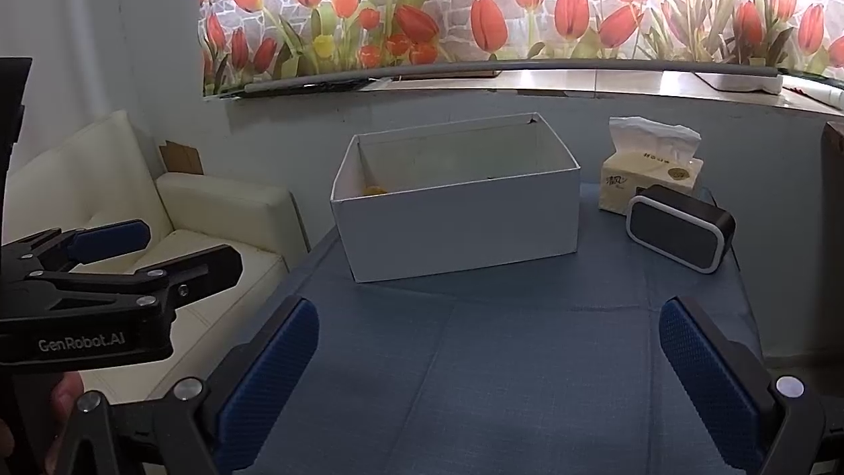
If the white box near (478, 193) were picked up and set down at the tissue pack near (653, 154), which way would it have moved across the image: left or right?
right

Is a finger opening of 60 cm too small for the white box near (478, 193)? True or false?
false

